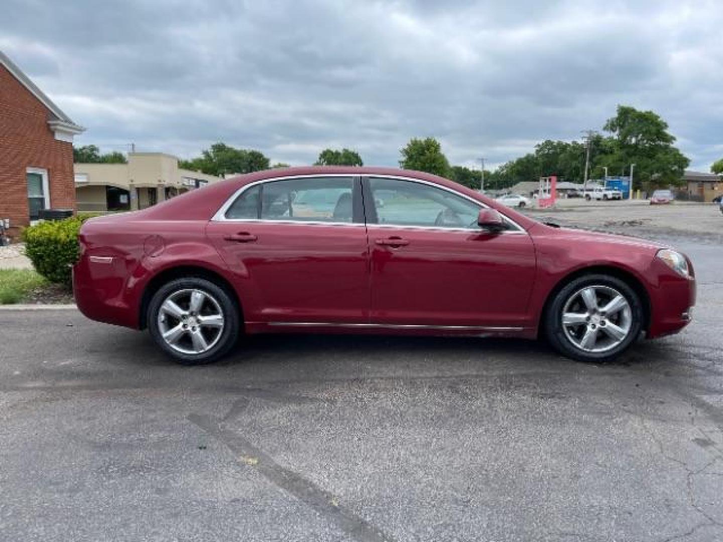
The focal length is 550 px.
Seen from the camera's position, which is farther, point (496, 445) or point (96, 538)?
point (496, 445)

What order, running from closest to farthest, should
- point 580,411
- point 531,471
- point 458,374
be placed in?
point 531,471
point 580,411
point 458,374

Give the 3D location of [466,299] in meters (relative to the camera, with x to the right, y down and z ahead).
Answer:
(0.83, 0.22, 4.36)

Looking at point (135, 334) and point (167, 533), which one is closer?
point (167, 533)

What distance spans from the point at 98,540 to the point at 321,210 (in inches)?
111

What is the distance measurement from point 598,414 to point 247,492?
7.51ft

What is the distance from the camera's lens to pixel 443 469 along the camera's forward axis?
2.92 meters

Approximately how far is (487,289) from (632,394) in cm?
126

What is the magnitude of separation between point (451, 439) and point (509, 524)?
807mm

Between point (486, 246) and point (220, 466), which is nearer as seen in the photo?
point (220, 466)

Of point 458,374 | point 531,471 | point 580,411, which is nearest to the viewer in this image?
point 531,471

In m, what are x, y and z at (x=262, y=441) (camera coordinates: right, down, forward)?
(-0.57, 0.99, 3.21)

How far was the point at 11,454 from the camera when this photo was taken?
3.06m

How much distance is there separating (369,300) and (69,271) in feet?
15.3

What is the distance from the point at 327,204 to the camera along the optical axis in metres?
4.52

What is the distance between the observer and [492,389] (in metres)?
4.01

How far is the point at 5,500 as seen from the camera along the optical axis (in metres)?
2.62

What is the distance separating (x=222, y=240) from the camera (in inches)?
172

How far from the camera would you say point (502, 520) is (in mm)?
2496

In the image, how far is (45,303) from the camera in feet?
22.0

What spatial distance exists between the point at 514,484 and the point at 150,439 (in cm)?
207

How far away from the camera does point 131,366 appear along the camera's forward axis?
4.52m

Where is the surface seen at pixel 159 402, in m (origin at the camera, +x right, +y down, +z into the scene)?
(-1.38, 0.90, 3.78)
